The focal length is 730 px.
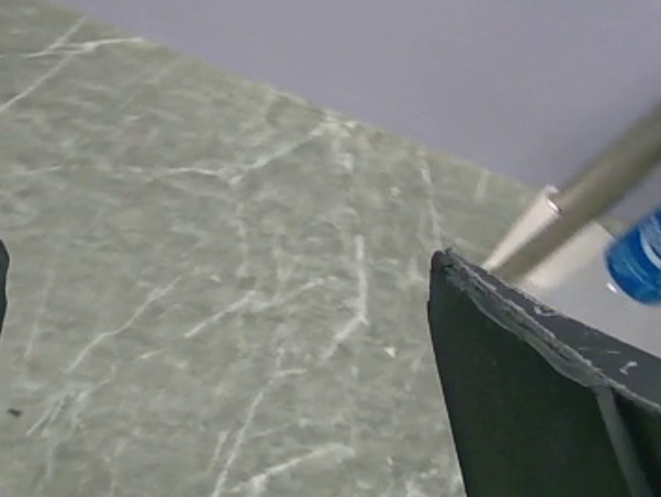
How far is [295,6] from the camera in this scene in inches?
29.64

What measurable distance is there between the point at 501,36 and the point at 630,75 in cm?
14.6

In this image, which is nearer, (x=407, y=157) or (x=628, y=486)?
(x=628, y=486)

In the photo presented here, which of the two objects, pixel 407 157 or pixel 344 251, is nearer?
pixel 344 251

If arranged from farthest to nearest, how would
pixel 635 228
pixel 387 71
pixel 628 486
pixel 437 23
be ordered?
pixel 387 71 → pixel 437 23 → pixel 635 228 → pixel 628 486

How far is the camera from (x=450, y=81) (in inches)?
32.15

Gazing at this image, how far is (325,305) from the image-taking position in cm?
69.9

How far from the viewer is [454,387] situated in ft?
0.452

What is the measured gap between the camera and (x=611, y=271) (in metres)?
0.643

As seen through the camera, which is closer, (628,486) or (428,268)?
(628,486)

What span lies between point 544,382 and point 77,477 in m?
0.496

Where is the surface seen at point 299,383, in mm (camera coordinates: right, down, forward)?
(-28, 115, 644)

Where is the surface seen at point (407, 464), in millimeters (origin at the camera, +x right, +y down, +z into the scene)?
(63, 181, 650)

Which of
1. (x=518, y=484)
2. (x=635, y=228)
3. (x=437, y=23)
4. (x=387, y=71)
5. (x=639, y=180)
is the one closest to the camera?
(x=518, y=484)

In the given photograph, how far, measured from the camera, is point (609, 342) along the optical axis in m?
0.103

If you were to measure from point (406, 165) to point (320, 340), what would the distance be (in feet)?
0.888

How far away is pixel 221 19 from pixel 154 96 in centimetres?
11.4

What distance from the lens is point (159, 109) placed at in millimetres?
741

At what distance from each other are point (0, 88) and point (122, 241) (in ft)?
0.660

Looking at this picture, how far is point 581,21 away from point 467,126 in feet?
0.567

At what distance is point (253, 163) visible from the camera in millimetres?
757

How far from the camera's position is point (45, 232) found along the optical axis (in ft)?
2.004

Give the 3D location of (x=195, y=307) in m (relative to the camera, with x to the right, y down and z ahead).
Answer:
(-0.119, 0.051, 0.637)
